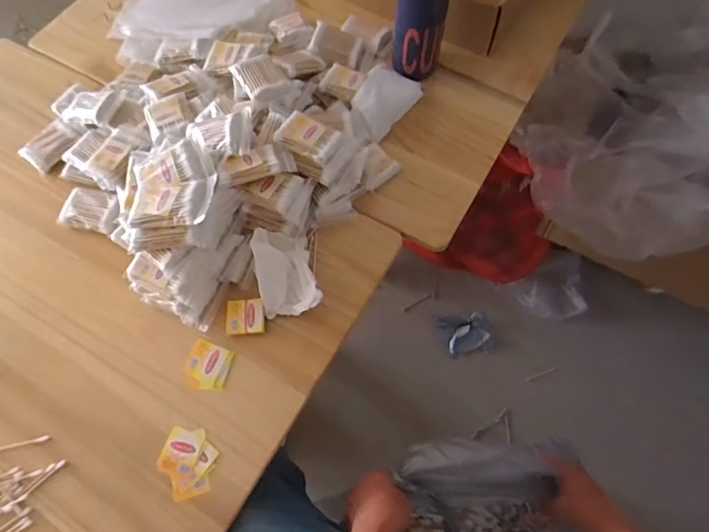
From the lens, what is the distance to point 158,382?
1.717 ft

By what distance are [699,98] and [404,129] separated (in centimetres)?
44.3

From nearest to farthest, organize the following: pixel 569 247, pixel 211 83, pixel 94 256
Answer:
pixel 94 256 < pixel 211 83 < pixel 569 247

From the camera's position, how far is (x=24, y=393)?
20.93 inches

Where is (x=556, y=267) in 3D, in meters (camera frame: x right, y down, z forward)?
(0.489, 0.004, 1.096)

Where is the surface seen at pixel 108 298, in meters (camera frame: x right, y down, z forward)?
(-0.311, 0.041, 0.573)

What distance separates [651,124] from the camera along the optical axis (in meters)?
0.689

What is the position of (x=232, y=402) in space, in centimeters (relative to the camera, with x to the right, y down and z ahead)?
(-13.8, 15.5, 51.6)

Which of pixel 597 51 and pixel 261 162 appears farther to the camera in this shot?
pixel 597 51

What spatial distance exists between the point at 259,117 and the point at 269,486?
464 millimetres

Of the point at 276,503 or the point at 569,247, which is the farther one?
the point at 569,247

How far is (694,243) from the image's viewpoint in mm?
818

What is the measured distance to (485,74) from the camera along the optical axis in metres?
0.699

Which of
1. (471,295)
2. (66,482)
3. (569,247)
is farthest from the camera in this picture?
(471,295)

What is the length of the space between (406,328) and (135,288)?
0.654 m

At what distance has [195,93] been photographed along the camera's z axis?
2.132 ft

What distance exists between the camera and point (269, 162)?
53.0cm

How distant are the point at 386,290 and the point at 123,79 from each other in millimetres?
683

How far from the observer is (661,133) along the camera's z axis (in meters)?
0.684

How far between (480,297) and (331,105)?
2.088 ft

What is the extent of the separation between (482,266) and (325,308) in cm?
62.8

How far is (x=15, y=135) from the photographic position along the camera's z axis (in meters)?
0.683
